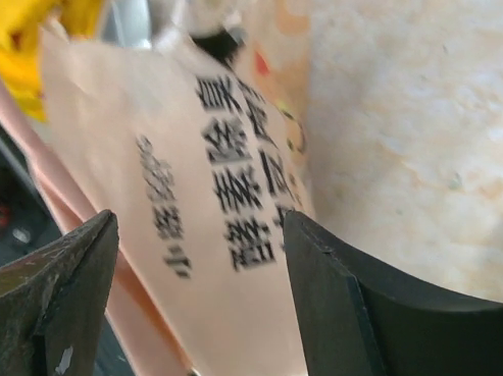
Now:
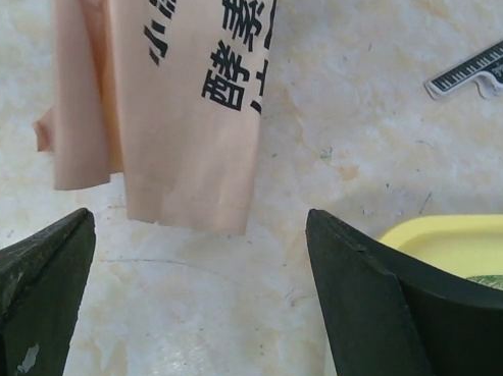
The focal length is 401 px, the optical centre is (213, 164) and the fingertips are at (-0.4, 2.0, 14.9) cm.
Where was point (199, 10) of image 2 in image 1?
[200, 214]
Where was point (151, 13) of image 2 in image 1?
[164, 244]
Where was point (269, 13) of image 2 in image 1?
[262, 168]
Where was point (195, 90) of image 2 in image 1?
[229, 271]
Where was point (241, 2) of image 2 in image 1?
[231, 181]
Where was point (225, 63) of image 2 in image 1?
[243, 234]
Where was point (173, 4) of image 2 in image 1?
[179, 224]
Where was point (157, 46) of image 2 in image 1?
[181, 264]
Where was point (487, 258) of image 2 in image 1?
out of view
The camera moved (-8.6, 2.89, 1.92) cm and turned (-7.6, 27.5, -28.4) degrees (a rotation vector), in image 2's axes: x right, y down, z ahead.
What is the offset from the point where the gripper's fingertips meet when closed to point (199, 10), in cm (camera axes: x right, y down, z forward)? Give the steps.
Match in image 1: (200, 214)
Lens distortion: small
With the camera's turn undone = (200, 214) rotated by (7.6, -27.5, 28.4) degrees = (-16, 99)
Shift in x = -16 - 199 = -215 px
Pixels from centre = -16 - 213 = -229 px
Depth = (focal length × move right - pixels from centre × move ahead) / shift = (401 × (-8.6) - (-229) × 1.92) / (-215) = (-3448.6 - (-439.68)) / (-215) = -3008.92 / (-215) = 14.0 cm
Right of the camera = (x - centre x) × depth / focal length = (199 - 213) × 14.0 / 401 = -0.5 cm
Down from the camera = (y - centre y) × depth / focal length = (10 - 164) × 14.0 / 401 = -5.4 cm
Offset = (right, down, depth) - fingertips = (-0.5, -5.4, 14.0) - (-0.4, 2.0, 14.9) = (-0.1, -7.4, -0.9) cm
Would closing now pinch that exact spot? no
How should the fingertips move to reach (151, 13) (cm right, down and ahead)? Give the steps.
Match in image 1: (164, 244)
Lens distortion: small
With the camera's turn undone = (164, 244) rotated by (7.6, -27.5, 28.4) degrees = (-79, 109)
Shift in x = -79 - 151 = -230 px
Pixels from centre = -79 - 213 = -292 px
Depth = (focal length × move right - pixels from centre × move ahead) / shift = (401 × (-8.6) - (-292) × 1.92) / (-230) = (-3448.6 - (-560.64)) / (-230) = -2887.96 / (-230) = 12.6 cm
Right of the camera = (x - centre x) × depth / focal length = (151 - 213) × 12.6 / 401 = -1.9 cm
Down from the camera = (y - centre y) × depth / focal length = (13 - 164) × 12.6 / 401 = -4.7 cm
Offset = (right, down, depth) - fingertips = (-1.9, -4.7, 12.6) - (-0.4, 2.0, 14.9) = (-1.5, -6.7, -2.3) cm
Would closing now pinch that exact spot? no
